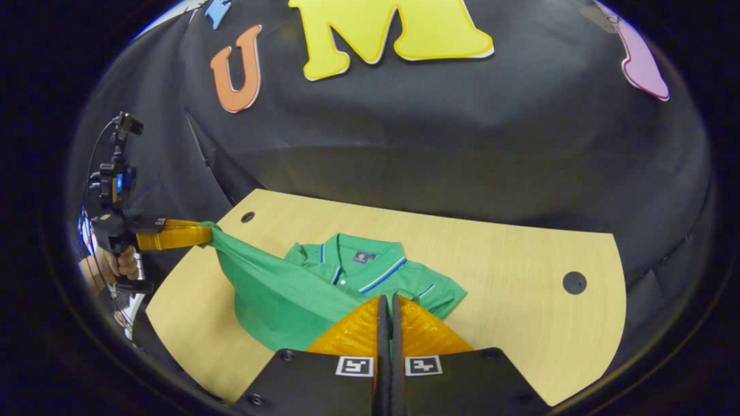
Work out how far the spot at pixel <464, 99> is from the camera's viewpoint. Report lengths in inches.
The distance from the camera to the spot at pixel <464, 99> comes out to 10.2 in.
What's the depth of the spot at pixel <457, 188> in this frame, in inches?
From the viewpoint of this photo, the spot at pixel <457, 188> is 15.2 in away.
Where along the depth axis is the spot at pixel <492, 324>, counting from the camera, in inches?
The spot at pixel <492, 324> appears at a camera distance of 9.3 in.
